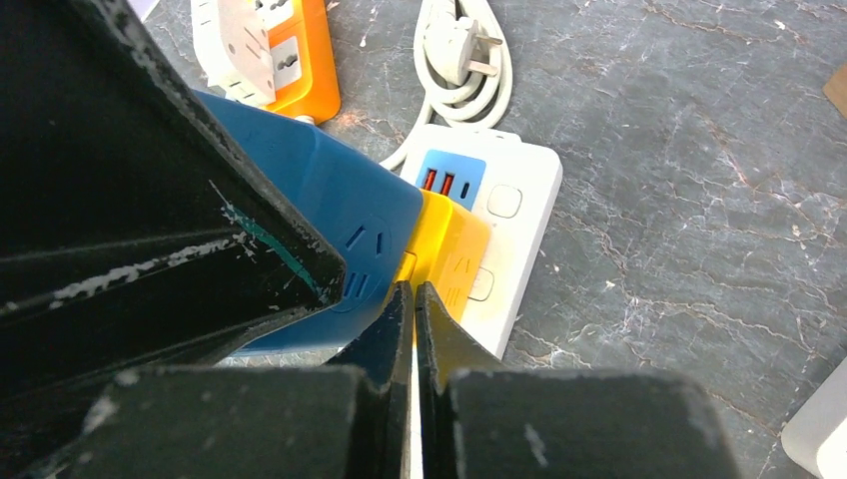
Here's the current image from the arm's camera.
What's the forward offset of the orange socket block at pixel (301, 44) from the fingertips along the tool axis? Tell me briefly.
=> The orange socket block at pixel (301, 44): 193 mm.
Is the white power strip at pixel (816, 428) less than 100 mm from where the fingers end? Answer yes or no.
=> no
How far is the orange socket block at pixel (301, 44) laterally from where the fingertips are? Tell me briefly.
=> I'd say 76 mm to the left.
